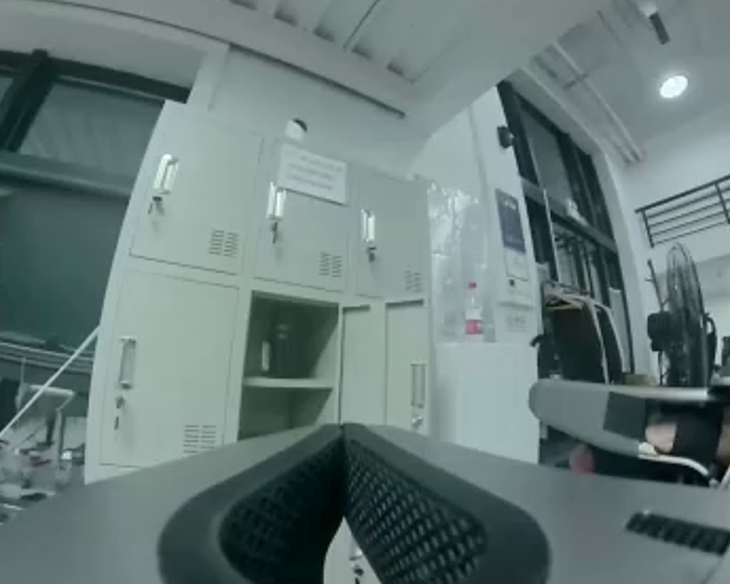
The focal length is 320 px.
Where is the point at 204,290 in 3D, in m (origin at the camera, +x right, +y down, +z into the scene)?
(-0.385, 0.001, 0.712)

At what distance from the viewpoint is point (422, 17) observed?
1488 mm

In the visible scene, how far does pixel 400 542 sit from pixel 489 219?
2470 mm

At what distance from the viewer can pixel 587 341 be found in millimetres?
2279

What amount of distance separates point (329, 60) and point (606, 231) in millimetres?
5786

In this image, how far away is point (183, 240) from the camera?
70.0 cm

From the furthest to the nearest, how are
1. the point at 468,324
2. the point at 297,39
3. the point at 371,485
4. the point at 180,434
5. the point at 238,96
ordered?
the point at 297,39, the point at 238,96, the point at 468,324, the point at 180,434, the point at 371,485

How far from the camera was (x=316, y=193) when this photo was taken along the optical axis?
93.2 centimetres

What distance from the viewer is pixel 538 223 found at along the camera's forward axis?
139.23 inches

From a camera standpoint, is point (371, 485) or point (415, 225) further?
point (415, 225)

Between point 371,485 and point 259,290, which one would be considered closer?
point 371,485

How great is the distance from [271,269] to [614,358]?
2904 millimetres

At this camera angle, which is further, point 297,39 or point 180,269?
point 297,39

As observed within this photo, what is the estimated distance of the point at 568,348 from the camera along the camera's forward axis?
234.9 cm

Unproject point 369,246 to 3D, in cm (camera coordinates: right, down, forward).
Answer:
(1.4, -14.3, 99.9)

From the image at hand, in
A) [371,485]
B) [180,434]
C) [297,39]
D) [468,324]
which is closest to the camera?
[371,485]

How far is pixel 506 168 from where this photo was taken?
8.664 ft

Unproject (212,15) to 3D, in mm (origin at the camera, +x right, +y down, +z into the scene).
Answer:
(-797, -1476, 1248)

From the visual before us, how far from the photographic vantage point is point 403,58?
178.5 centimetres

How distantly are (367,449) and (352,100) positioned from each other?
209.9 cm

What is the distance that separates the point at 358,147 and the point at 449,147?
2.870 ft

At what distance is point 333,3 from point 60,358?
226.5 cm

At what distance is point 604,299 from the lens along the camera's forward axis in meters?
4.330
